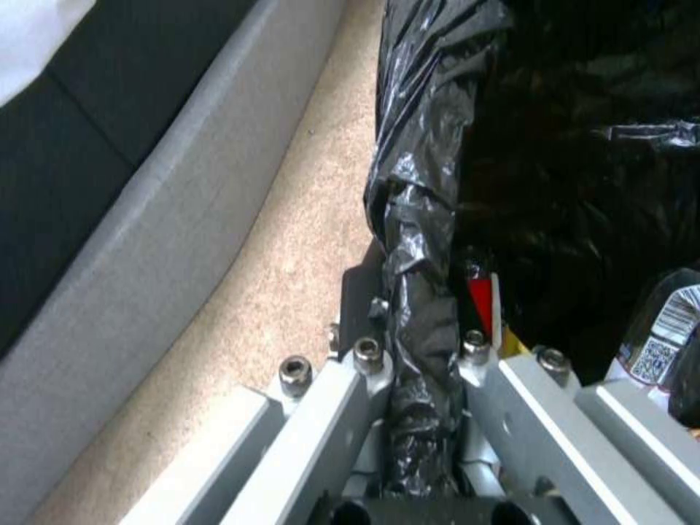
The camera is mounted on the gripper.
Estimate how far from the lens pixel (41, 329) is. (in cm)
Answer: It's roughly 42.6 centimetres from the lens.
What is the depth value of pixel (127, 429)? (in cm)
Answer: Pixel (127, 429) sits about 54.1 centimetres away.
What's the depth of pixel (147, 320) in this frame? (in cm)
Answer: The camera is 52.7 centimetres from pixel (147, 320).
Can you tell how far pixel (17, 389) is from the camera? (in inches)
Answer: About 17.2 inches.
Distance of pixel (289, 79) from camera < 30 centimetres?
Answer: No
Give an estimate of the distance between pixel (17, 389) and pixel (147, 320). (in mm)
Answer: I'd say 151 millimetres.
